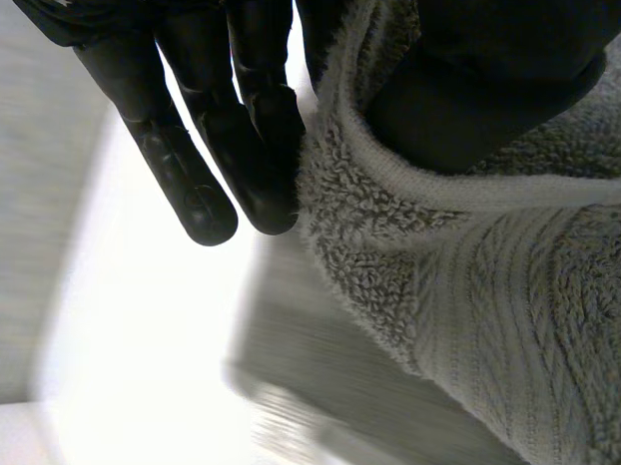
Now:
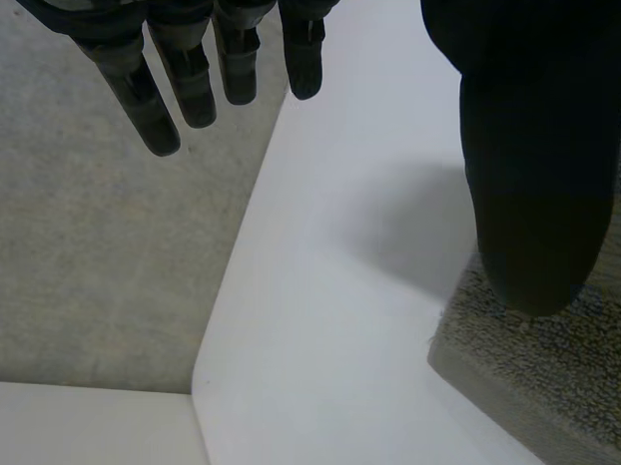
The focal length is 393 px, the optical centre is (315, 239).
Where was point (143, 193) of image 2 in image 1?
out of view
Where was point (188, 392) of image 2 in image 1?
[25, 399]
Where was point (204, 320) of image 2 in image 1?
[39, 319]
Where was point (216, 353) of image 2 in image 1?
[56, 350]
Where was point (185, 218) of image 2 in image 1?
[5, 208]
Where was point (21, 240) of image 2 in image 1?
out of view
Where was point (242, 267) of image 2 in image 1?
[80, 257]
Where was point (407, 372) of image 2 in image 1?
[233, 323]
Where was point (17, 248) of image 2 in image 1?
out of view
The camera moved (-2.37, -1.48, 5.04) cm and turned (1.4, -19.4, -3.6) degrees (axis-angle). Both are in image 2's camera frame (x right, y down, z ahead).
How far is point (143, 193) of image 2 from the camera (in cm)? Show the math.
Same point in image 1: out of view, so can't triangulate
Estimated depth ≈ 53.1 cm
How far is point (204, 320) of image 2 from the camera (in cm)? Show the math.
Same point in image 1: (39, 319)
Lens distortion: small
Corrected for the turn = (39, 319) rotated by (-1.4, 19.4, 3.6) degrees = (200, 305)
Parallax in y = 305 - 320 = -15 px
Pixels from centre = 305 - 239 = 66 px
Depth = (focal length * move down - pixels from centre * move ahead) / parallax = (393 * (-1.48) - 66 * 5.04) / (-15) = (-581.64 - 332.64) / (-15) = -914.28 / (-15) = 61.0 cm
